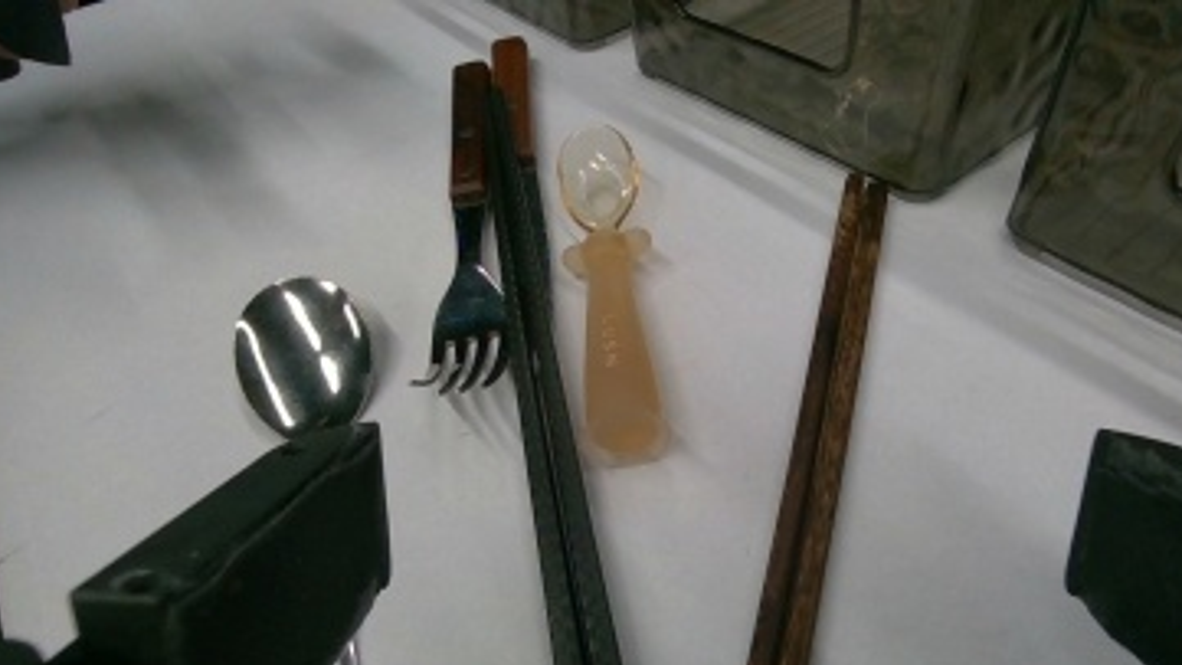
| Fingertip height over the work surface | 5.0 cm. |
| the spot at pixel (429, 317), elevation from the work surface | 0.0 cm. |
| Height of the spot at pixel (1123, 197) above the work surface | 2.8 cm. |
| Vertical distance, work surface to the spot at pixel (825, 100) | 2.3 cm. |
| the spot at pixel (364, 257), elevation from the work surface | 0.0 cm. |
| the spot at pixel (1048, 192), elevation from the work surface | 2.1 cm. |
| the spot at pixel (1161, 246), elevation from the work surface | 2.0 cm. |
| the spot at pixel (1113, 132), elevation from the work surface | 4.2 cm. |
